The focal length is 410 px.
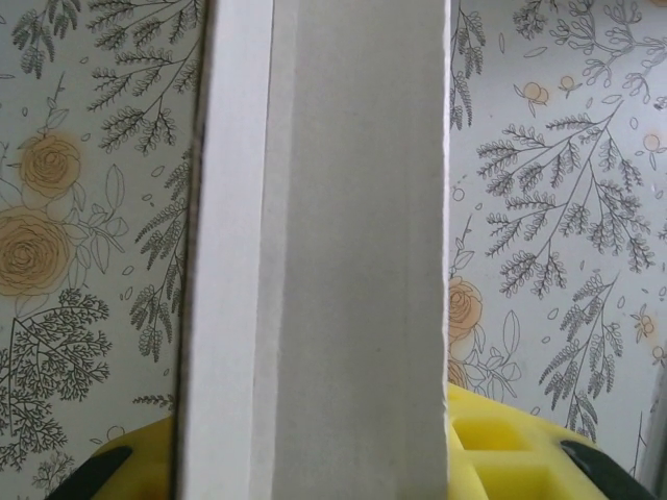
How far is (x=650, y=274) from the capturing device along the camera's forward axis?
20.5cm

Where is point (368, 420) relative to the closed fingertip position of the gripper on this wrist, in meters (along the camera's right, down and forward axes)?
(0.002, -0.012, -0.040)

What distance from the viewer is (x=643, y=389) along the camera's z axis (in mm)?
199

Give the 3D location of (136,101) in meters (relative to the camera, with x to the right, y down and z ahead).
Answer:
(-0.096, -0.071, 0.191)

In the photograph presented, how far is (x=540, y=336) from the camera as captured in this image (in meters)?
0.197

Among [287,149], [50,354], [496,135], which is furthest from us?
[496,135]

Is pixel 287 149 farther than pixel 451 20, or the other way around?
pixel 451 20

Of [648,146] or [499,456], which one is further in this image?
[648,146]

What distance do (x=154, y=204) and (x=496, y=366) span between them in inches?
7.04

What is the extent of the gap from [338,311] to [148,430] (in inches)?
1.69

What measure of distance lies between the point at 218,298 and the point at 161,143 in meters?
0.167

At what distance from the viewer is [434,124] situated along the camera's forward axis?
5.8cm

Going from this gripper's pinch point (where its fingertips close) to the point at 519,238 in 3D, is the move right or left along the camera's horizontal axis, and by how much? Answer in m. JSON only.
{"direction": "right", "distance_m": 0.089}

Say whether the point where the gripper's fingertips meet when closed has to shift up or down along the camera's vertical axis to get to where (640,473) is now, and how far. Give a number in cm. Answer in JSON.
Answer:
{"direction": "down", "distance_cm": 7.4}

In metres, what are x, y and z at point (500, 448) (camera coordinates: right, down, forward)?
(0.027, 0.033, 0.067)

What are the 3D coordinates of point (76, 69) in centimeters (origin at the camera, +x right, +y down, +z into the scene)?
(-12.3, -8.6, 19.0)

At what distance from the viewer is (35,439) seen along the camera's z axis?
17.4 cm

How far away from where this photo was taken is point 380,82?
0.058m

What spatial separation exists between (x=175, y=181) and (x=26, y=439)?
12.9 centimetres

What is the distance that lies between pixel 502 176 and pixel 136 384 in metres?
0.200

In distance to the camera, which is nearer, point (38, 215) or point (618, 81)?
point (38, 215)

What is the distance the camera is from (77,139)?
18.7 centimetres

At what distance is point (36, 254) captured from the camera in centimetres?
18.1

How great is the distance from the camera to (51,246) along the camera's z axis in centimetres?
18.2

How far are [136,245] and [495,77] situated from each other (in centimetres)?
19.6

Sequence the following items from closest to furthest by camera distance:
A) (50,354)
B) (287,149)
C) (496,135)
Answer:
(287,149) < (50,354) < (496,135)

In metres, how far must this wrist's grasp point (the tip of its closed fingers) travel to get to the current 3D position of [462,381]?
0.117
